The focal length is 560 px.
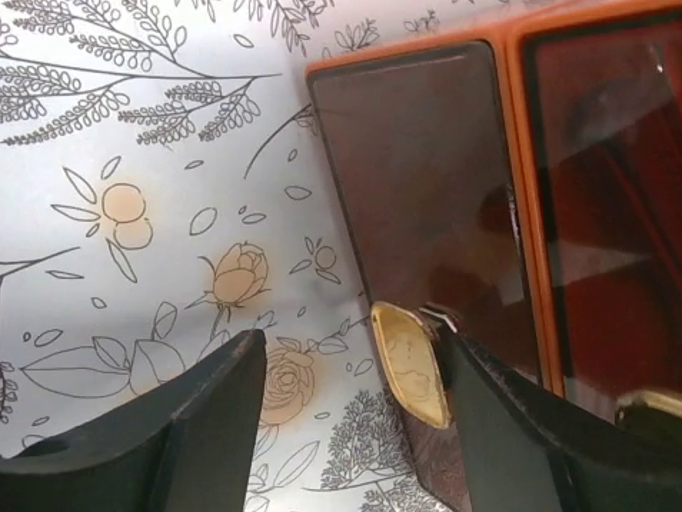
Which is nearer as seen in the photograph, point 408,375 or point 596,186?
point 596,186

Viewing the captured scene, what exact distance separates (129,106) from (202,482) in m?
0.093

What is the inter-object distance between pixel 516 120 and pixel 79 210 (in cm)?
10.3

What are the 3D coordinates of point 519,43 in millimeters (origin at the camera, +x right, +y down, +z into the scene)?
(32, -38, 100)

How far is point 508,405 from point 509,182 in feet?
0.148

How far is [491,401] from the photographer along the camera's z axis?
0.099 meters

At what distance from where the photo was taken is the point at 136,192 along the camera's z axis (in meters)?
0.145

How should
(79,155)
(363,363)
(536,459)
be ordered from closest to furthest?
(536,459) < (79,155) < (363,363)

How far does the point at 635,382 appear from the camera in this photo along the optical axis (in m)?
0.110

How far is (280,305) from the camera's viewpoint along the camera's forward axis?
174mm

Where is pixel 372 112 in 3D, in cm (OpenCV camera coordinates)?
(0.8, -3.6, 14.2)

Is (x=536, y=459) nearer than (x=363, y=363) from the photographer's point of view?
Yes

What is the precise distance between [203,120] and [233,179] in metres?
0.018

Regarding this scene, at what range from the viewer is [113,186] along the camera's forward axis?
0.142m

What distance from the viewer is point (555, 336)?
121 mm

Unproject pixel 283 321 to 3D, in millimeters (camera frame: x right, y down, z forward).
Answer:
(-18, 20, 175)

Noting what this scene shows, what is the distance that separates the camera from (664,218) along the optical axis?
3.64 inches

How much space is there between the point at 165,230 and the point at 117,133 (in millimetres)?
27

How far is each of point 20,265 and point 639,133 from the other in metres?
0.133

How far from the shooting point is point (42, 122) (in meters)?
0.131

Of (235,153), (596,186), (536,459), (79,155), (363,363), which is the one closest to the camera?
(536,459)

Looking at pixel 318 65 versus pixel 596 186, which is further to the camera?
pixel 318 65

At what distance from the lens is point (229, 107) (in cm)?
15.5
